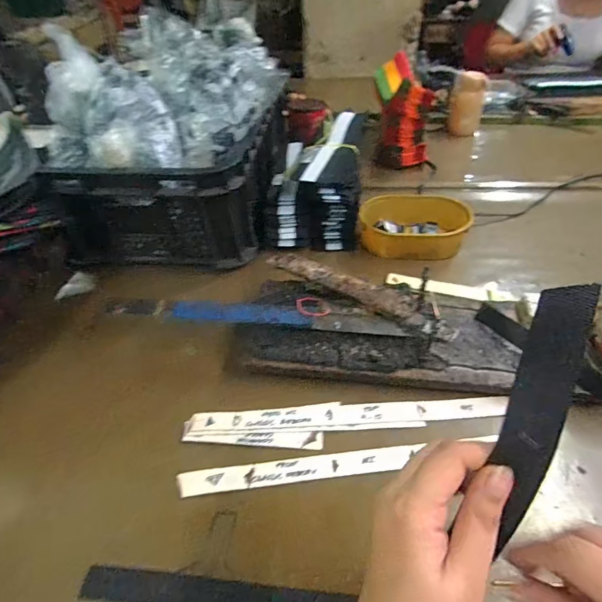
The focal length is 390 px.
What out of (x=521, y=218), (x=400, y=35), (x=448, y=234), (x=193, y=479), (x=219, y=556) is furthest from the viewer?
(x=400, y=35)

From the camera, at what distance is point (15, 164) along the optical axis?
52.9 centimetres

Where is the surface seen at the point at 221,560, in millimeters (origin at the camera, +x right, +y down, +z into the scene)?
(-77, 250, 377)

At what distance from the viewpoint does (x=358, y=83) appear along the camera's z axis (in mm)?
1552

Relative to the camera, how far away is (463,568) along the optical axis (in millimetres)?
183

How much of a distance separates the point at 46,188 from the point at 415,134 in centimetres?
74.1

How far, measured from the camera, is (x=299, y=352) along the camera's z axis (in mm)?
505

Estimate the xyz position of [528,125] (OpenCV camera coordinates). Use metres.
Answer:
(0.615, -0.474, 1.059)

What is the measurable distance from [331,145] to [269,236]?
21.5 cm

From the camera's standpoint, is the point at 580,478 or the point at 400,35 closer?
the point at 580,478

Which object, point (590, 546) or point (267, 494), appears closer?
point (590, 546)

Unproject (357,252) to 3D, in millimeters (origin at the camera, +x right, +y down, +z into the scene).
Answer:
(104, -89, 720)

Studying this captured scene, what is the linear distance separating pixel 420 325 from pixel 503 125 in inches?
35.82

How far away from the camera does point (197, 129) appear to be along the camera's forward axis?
626mm

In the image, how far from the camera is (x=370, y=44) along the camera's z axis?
1.46 m

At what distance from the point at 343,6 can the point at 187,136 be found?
114.8 cm

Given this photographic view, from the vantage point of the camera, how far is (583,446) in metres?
0.43

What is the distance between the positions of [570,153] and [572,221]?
426 millimetres

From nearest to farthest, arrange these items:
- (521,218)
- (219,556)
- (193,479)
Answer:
(219,556), (193,479), (521,218)

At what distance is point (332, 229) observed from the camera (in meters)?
0.71

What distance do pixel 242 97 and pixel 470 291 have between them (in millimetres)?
465

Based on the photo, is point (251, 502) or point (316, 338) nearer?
point (251, 502)

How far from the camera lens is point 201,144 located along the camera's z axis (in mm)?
634
